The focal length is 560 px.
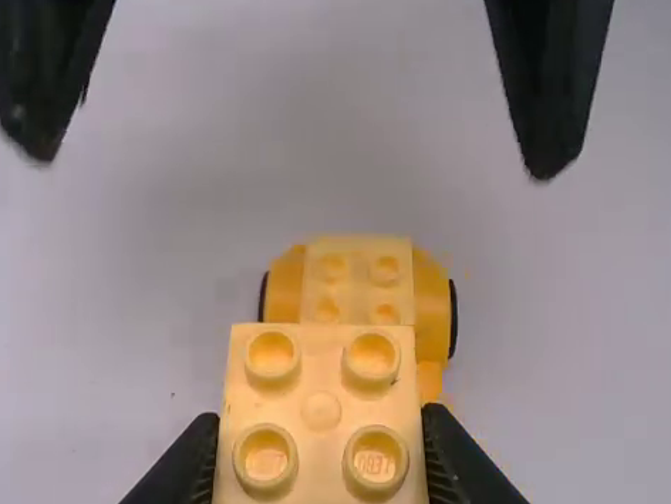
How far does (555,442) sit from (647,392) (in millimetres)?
38

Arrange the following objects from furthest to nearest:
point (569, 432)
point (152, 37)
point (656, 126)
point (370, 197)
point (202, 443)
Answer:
point (152, 37) → point (656, 126) → point (370, 197) → point (569, 432) → point (202, 443)

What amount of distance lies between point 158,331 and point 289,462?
12.6cm

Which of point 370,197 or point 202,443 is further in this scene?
point 370,197

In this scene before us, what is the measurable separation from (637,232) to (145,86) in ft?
0.774

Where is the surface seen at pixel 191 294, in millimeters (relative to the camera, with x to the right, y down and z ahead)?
(-54, 16, 206)

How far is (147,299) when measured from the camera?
0.670 feet

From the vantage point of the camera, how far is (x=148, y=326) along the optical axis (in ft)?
0.649

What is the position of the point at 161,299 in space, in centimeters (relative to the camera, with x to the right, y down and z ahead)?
(-6.5, 1.8, 20.4)

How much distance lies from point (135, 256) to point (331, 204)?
81mm

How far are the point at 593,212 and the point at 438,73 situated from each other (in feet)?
0.347

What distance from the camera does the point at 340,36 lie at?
301mm

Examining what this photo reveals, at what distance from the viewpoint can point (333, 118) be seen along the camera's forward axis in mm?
262

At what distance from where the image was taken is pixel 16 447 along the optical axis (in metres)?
0.173

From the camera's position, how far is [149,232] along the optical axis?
223mm

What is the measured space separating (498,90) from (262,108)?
11.6cm

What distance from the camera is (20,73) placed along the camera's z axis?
0.095m

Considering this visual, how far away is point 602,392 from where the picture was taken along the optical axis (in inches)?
7.27

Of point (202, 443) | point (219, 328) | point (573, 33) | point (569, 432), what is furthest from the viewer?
point (219, 328)

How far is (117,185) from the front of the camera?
9.35 inches

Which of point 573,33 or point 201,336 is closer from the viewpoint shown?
point 573,33

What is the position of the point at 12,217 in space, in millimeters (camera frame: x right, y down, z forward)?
(-136, -15, 228)

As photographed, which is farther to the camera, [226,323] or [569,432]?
[226,323]
